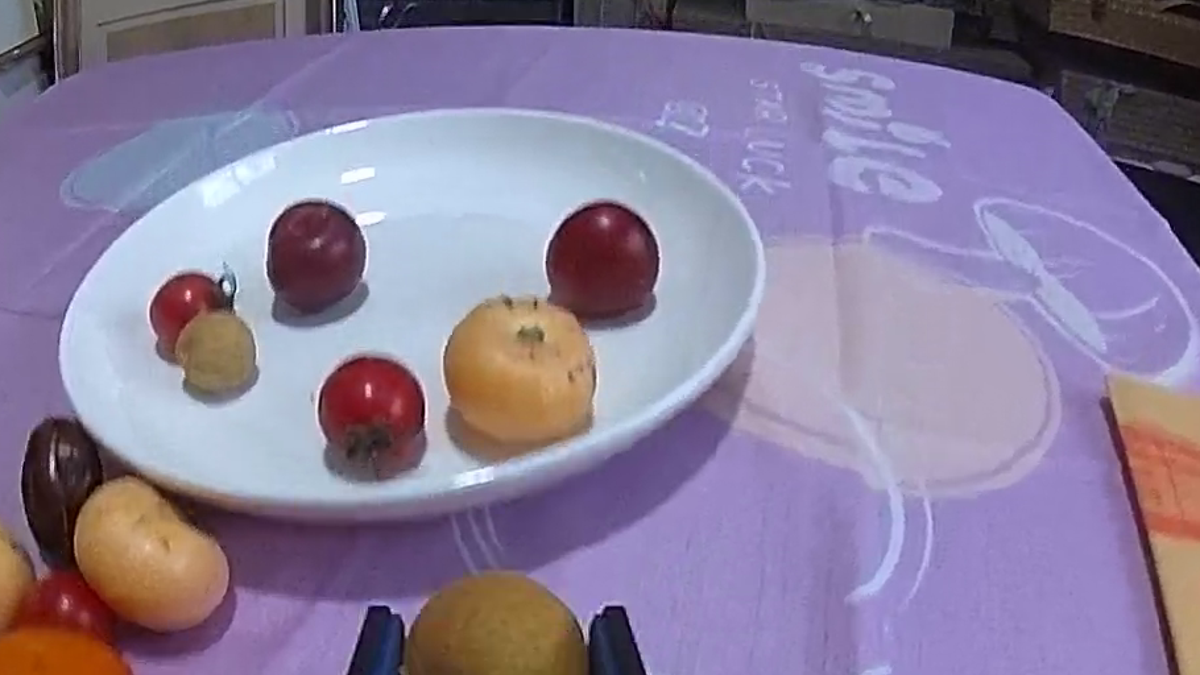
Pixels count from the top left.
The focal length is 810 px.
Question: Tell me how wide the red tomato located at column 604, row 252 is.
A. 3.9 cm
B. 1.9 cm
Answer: A. 3.9 cm

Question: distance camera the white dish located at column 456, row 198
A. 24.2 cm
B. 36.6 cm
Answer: B. 36.6 cm

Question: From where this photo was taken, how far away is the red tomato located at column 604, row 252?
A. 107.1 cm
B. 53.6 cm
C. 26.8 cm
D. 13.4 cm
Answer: C. 26.8 cm

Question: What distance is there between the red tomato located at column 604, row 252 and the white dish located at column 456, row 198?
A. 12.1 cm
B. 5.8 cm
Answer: A. 12.1 cm

